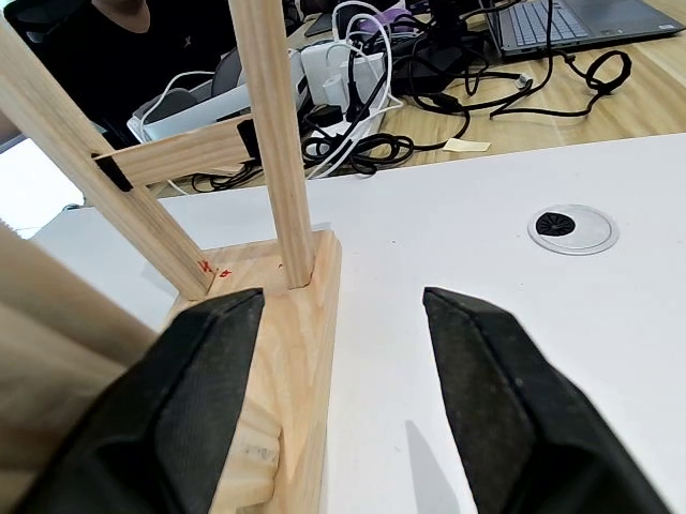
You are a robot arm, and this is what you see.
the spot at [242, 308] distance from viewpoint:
9cm
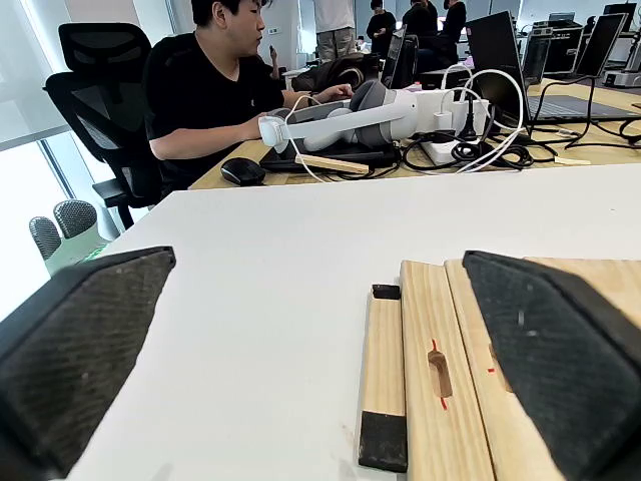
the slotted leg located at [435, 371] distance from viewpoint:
18cm
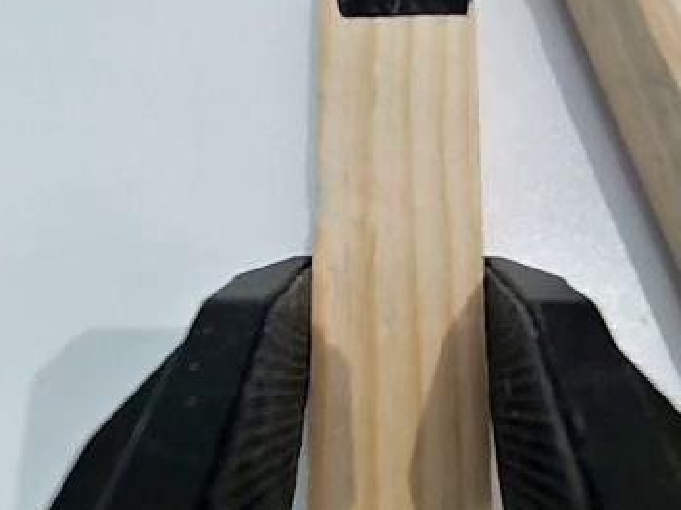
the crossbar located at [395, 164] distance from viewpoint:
10cm
